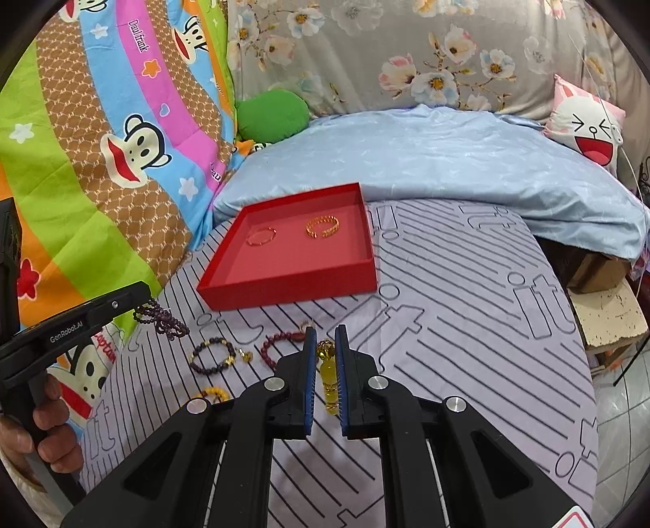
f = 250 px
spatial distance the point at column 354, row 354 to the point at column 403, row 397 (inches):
1.2
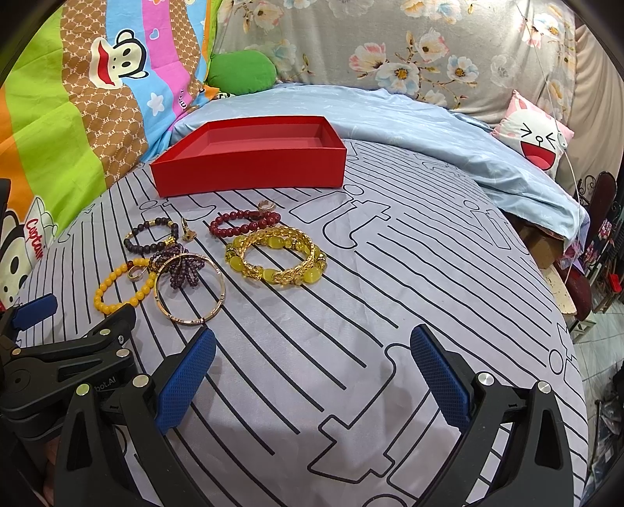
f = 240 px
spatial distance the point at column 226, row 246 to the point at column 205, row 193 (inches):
4.4
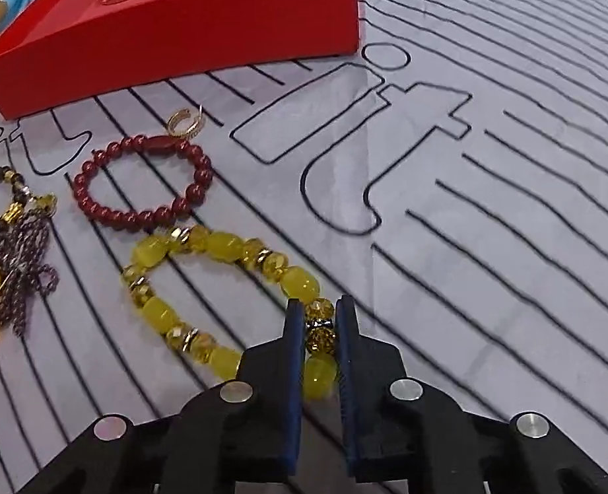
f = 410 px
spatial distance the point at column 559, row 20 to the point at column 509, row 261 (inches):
8.0
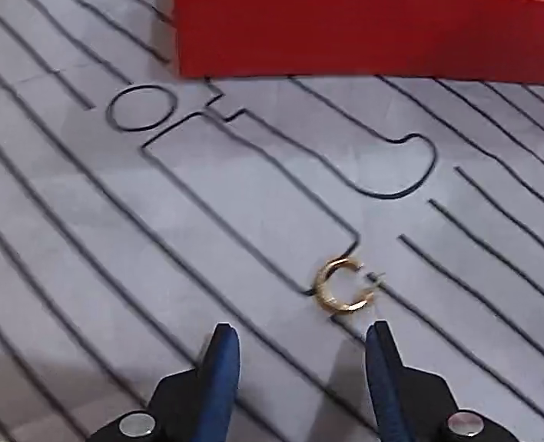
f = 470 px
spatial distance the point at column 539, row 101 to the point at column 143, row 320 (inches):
7.5
